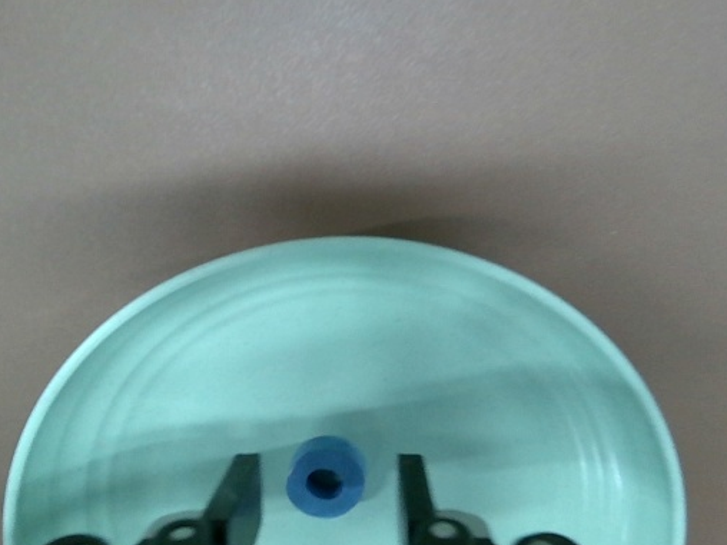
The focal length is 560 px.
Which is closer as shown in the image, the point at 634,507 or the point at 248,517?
the point at 248,517

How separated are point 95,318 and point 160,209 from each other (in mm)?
40

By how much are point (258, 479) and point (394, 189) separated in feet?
0.304

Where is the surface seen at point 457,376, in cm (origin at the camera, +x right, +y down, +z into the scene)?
(2.8, 3.1, 16.7)

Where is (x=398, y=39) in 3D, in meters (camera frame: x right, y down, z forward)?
(0.010, -0.064, 0.153)

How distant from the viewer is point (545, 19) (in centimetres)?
15.3

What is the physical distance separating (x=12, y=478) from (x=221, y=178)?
99 millimetres

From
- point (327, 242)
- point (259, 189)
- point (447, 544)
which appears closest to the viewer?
point (447, 544)

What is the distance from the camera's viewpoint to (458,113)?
0.158 m

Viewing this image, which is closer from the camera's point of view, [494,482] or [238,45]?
[238,45]

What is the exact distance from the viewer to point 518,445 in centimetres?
17.3

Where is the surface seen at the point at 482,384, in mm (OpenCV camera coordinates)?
(36, 34, 167)

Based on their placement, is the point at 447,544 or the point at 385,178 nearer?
the point at 447,544

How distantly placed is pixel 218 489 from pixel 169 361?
0.040 metres

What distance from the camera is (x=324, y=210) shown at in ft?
0.535

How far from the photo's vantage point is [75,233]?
0.162 m

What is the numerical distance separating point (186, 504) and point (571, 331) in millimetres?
129

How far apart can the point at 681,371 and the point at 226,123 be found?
16.2 cm

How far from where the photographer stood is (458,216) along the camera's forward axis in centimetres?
16.5

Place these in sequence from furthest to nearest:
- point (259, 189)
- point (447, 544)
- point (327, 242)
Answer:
point (259, 189), point (327, 242), point (447, 544)

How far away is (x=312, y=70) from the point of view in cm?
15.4

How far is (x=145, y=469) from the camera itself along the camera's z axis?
0.170 metres

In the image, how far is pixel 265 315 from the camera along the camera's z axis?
6.24 inches
